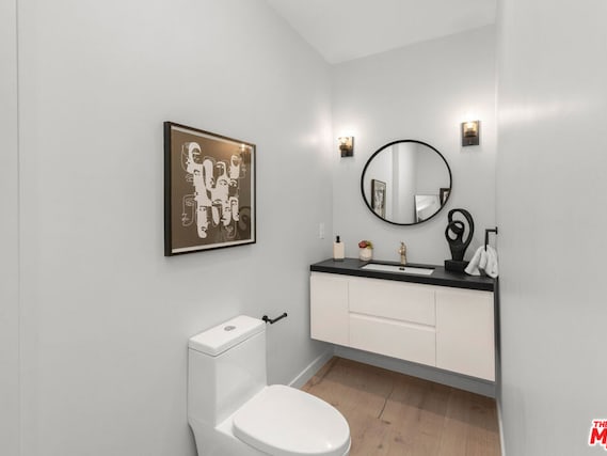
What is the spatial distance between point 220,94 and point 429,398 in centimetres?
245

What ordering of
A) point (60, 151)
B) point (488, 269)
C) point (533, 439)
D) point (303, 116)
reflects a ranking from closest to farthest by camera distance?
1. point (533, 439)
2. point (60, 151)
3. point (488, 269)
4. point (303, 116)

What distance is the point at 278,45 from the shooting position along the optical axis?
2138 mm

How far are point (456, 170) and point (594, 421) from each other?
7.79 ft

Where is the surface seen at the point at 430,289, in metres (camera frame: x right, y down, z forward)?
(0.84, 0.41, 2.08)

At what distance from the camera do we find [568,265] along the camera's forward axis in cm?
38

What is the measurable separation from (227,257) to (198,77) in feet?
3.05

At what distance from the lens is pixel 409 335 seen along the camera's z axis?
216 cm

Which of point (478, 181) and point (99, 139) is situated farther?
point (478, 181)

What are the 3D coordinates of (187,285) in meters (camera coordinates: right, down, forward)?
(-0.56, 0.28, 1.49)

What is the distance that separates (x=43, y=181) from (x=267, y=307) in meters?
1.38

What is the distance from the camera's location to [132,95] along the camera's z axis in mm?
1246

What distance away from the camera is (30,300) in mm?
963

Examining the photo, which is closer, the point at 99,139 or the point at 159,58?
the point at 99,139

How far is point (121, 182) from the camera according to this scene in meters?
1.21

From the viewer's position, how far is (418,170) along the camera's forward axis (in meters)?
2.54

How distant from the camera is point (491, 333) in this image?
6.25 ft

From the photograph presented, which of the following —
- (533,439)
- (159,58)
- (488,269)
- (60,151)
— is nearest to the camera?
(533,439)

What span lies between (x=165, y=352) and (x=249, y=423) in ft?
1.58

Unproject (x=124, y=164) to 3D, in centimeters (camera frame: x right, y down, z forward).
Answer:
(-70, -25, 122)

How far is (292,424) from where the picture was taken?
4.48ft

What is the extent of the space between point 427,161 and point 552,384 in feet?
7.40

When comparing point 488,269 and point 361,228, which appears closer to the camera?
point 488,269
